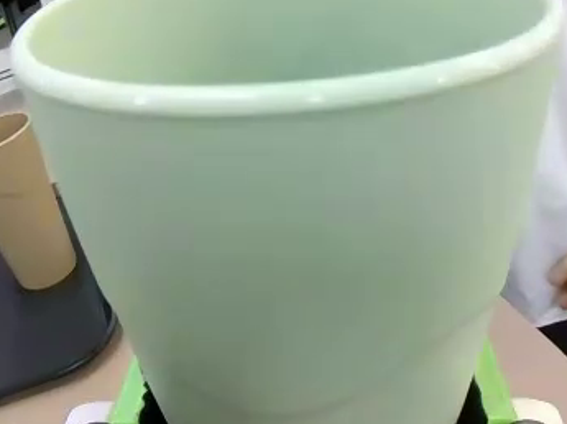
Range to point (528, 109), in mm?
60
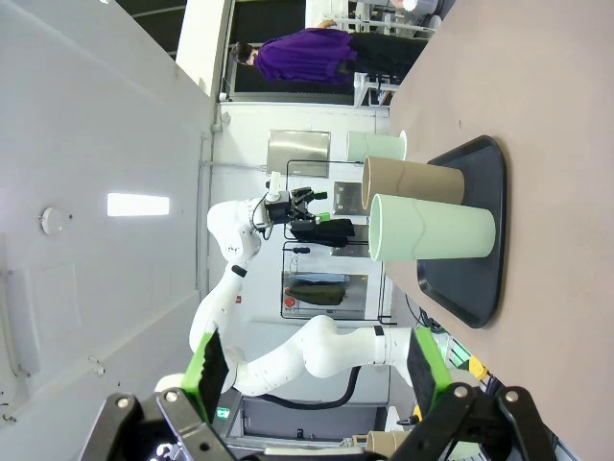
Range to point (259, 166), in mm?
4464
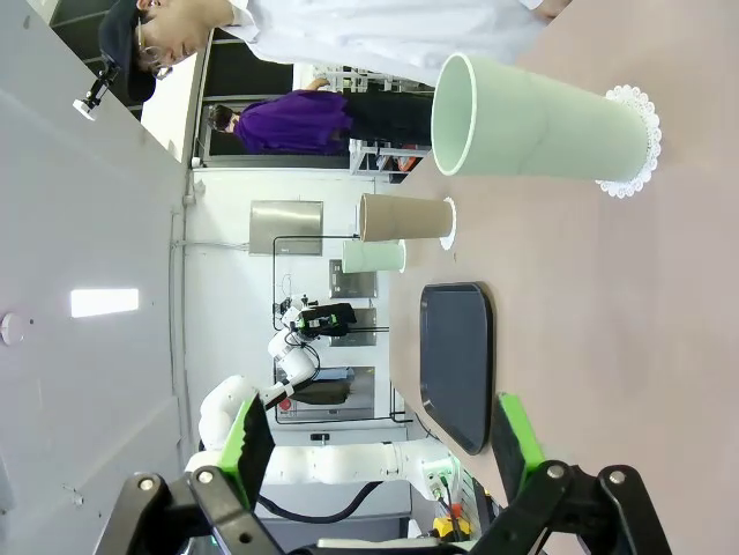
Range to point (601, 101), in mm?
253
